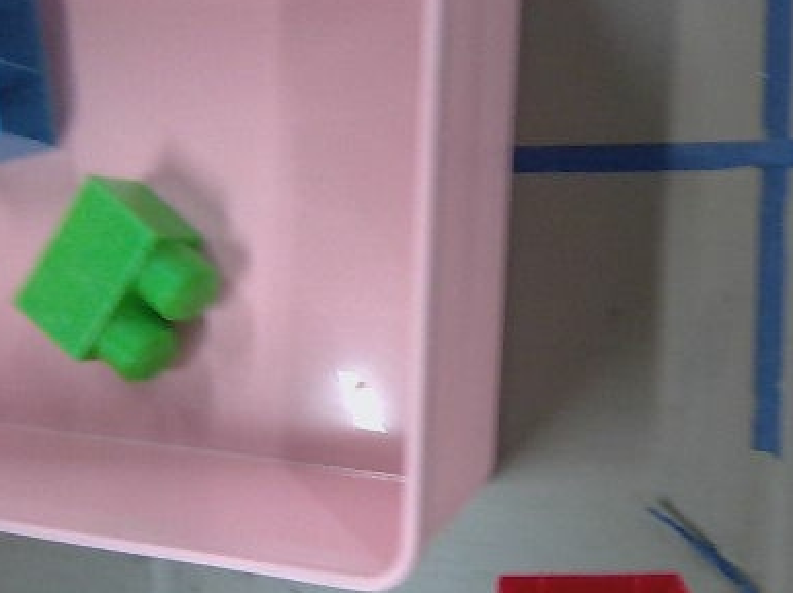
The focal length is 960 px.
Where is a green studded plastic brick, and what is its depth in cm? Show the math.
Pixel: (120, 271)
Opposite edges: (71, 356), (170, 208)
Apparent size = √((170 - 71)² + (356 - 208)²) = 178 px
True size ≈ 6.9 cm
Distance = focal length · true size / apparent size = 960 · 6.9 / 178 = 37.2 cm
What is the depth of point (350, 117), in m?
0.368
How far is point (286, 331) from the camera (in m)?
0.382
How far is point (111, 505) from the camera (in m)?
0.318
